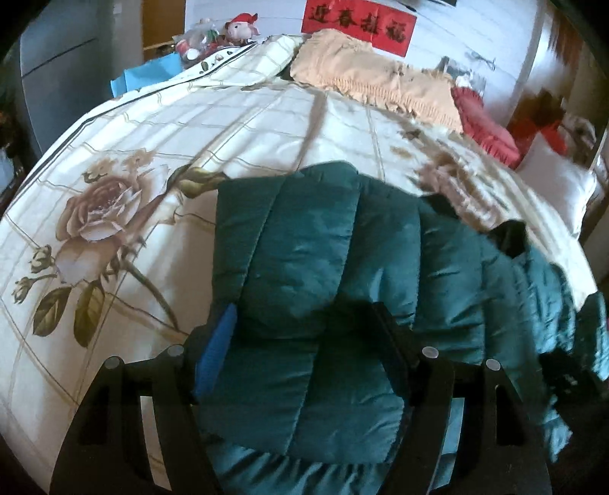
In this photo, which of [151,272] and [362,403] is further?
[151,272]

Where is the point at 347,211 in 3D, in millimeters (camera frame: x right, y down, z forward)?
(28, -22, 136)

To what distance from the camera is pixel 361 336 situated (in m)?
0.105

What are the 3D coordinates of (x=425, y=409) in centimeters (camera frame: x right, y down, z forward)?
(3.4, 4.4, 4.6)

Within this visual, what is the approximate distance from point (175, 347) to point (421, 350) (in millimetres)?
89

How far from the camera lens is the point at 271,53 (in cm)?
60.2

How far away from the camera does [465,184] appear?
301 mm

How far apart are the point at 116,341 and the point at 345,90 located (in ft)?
2.786

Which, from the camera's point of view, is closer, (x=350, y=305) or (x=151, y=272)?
(x=350, y=305)

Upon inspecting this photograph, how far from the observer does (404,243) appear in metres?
0.126

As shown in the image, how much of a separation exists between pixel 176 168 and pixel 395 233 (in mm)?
248

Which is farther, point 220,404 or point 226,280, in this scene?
point 226,280

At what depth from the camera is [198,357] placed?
2.67 inches

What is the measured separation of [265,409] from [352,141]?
1.142 feet

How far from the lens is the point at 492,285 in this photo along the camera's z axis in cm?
11.5

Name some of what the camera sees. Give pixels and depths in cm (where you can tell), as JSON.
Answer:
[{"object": "soft toy", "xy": [239, 30]}, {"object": "cream floral quilt", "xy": [160, 160], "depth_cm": 24.9}]

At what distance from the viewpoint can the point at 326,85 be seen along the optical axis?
0.648 metres

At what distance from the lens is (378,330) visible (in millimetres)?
92
